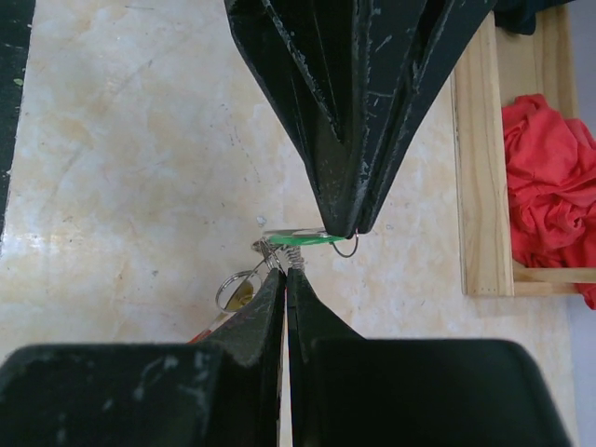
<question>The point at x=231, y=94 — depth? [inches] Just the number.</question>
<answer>11.6</answer>
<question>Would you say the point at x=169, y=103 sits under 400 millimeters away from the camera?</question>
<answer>Yes</answer>
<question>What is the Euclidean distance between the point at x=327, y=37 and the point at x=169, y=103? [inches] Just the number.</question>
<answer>8.0</answer>
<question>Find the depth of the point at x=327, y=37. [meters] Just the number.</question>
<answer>0.095</answer>
